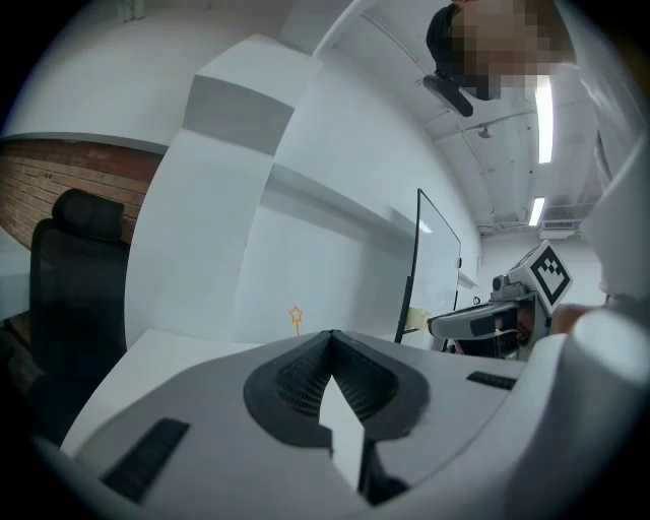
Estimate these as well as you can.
- State how much farther from the camera the surface at (398, 282) is than the surface at (346, 228).
- 11.8 in
- Pick the farther one: the surface at (466, 275) or the surface at (356, 267).
- the surface at (466, 275)
- Which one is closer up, the surface at (186, 229) or the surface at (459, 284)?
- the surface at (186, 229)
- So how far away from us is the surface at (286, 163) in this picture?
- 22.7 in
- How far apart are the surface at (459, 284) and the surface at (186, 229) in real space, point to point?
- 140.1 in
